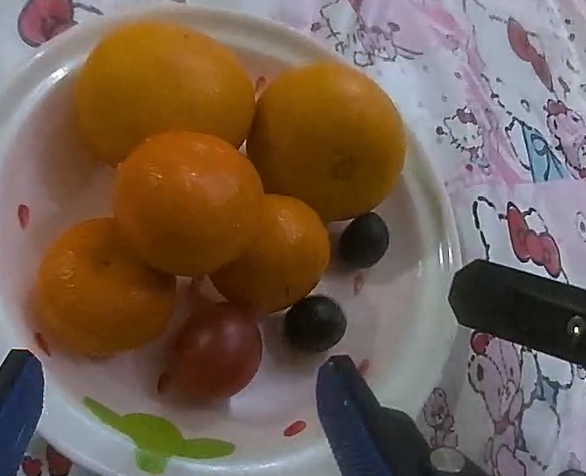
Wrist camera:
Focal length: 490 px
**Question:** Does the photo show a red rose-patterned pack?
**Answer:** No

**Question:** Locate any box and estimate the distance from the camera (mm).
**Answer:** Box not visible

